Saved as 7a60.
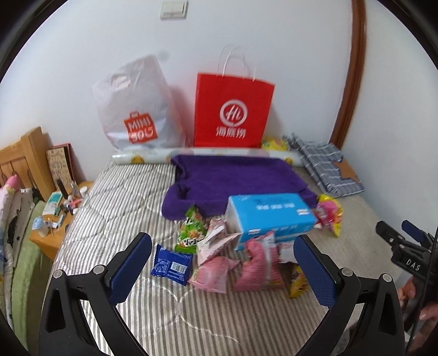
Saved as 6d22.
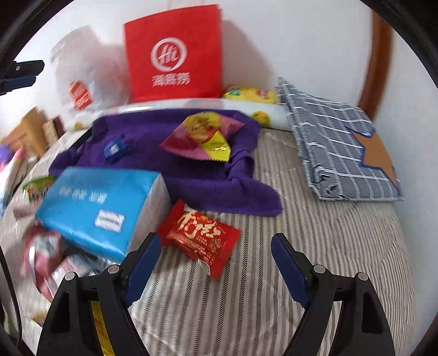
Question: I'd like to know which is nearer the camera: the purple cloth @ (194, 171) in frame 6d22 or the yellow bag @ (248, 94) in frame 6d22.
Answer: purple cloth

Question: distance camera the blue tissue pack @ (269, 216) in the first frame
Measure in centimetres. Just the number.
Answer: 27

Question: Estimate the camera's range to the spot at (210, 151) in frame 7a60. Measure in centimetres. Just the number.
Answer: 49

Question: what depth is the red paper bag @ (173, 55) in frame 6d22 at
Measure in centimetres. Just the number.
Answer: 27

